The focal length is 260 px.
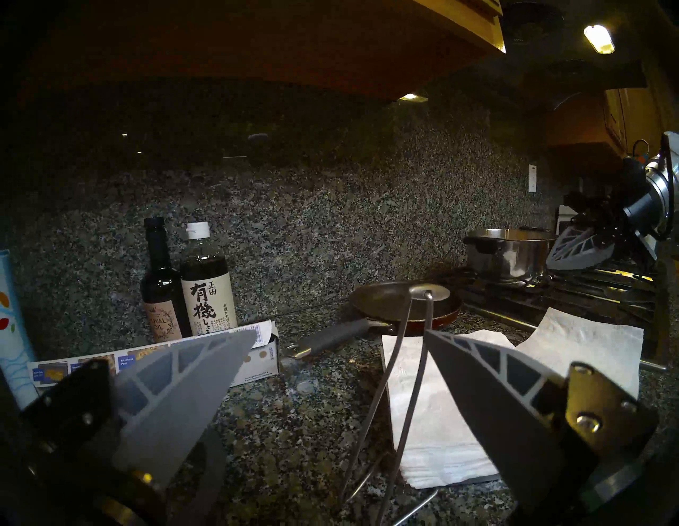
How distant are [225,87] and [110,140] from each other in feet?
0.685

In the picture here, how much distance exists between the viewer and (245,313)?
1.618ft

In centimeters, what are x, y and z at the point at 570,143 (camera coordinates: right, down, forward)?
(96.9, -50.4, 88.4)

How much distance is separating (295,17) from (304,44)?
7.0cm

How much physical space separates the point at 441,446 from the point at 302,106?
554 mm

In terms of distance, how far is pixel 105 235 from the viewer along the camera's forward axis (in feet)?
1.163

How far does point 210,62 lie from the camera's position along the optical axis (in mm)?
345

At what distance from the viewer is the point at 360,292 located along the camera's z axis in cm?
53.6

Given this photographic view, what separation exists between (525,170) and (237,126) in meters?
1.054

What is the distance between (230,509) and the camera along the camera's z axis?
161mm

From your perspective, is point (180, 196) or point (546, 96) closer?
point (180, 196)

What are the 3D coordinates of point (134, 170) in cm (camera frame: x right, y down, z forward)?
(-32.4, -14.9, 36.0)

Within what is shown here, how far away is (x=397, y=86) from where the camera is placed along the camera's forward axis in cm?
50.5

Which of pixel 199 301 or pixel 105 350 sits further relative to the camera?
pixel 105 350

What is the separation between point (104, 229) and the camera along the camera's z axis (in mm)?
353

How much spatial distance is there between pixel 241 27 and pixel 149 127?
21.3cm

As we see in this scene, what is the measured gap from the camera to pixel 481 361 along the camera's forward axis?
0.074 meters

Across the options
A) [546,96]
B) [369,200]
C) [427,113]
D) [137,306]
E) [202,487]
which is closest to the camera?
[202,487]

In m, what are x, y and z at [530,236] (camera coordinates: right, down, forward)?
(0.449, -0.064, 0.558)

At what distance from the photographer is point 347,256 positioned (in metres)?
0.586

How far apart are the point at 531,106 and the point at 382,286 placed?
1.047m

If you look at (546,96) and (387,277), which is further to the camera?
(546,96)

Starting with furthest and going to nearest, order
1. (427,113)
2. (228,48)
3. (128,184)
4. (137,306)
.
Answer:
(427,113)
(137,306)
(128,184)
(228,48)
